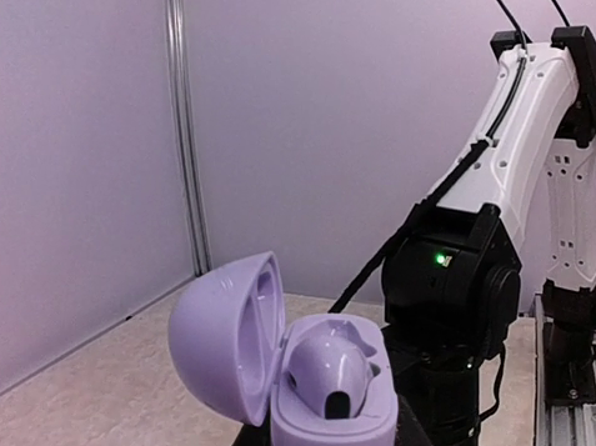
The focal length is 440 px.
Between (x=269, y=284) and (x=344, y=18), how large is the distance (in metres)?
0.754

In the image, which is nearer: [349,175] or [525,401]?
[525,401]

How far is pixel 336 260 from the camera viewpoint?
2.903ft

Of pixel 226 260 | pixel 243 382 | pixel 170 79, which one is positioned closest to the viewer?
pixel 243 382

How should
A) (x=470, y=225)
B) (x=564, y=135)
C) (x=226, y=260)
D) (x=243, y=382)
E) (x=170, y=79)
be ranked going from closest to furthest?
(x=243, y=382) < (x=470, y=225) < (x=564, y=135) < (x=170, y=79) < (x=226, y=260)

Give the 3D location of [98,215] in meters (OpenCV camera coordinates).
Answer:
(-0.375, -0.010, 0.772)

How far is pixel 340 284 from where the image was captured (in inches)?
35.29

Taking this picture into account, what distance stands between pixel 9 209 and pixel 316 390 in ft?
2.330

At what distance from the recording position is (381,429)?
0.209 feet

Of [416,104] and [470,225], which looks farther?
[416,104]

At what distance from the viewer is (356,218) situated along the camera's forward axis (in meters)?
0.838

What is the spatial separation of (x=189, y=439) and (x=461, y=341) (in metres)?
0.376

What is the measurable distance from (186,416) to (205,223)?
55.4 centimetres

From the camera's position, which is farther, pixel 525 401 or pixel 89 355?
pixel 89 355

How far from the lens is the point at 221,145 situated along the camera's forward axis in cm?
93.3

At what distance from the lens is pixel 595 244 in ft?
1.432

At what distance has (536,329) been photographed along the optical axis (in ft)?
2.058

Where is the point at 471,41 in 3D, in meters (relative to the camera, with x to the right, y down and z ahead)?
(0.287, -0.299, 0.650)

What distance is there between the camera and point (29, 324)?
63.8cm

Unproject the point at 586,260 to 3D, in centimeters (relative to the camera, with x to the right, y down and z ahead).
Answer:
(33.3, 4.8, 43.6)

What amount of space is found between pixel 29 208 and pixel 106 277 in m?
0.216

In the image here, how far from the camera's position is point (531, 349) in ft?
1.884

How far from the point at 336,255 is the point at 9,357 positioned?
641 millimetres
